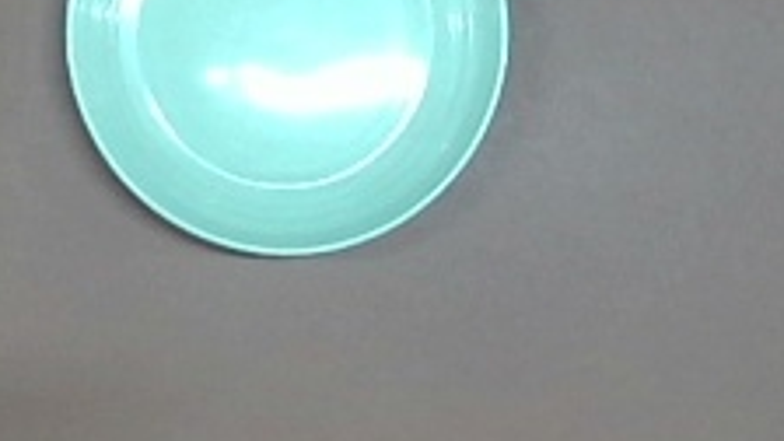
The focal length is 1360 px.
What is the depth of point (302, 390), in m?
0.637
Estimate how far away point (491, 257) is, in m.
0.636
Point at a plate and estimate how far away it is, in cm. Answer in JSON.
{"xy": [288, 15], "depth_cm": 62.4}
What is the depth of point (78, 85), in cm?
60.7
